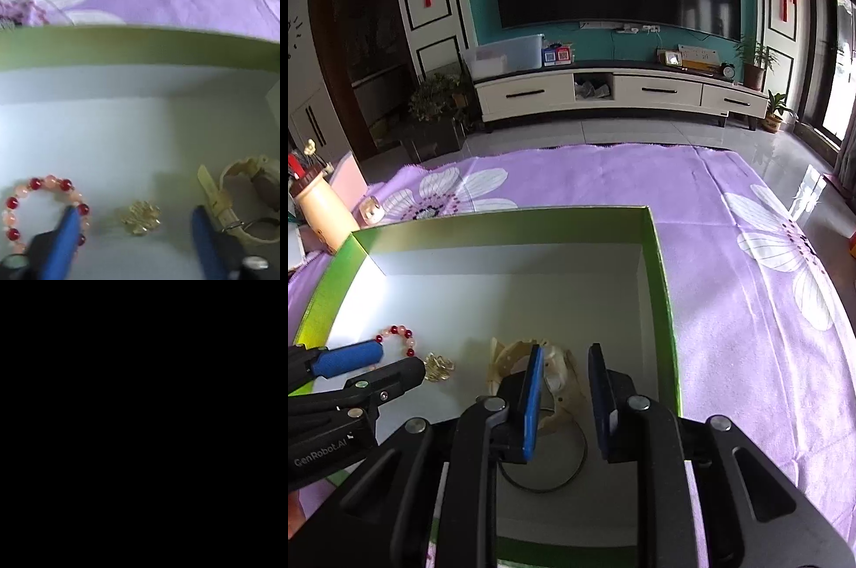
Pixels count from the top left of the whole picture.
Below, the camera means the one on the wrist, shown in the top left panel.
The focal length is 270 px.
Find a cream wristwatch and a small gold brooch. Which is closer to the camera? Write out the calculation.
Cream wristwatch: pixel (260, 204), depth ≈ 19.1 cm
Small gold brooch: pixel (141, 217), depth ≈ 15.9 cm
Depths: 15.9 < 19.1
Closer to the camera: small gold brooch
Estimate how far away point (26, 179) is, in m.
0.167
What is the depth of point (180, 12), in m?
0.301
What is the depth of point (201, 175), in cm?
19.1
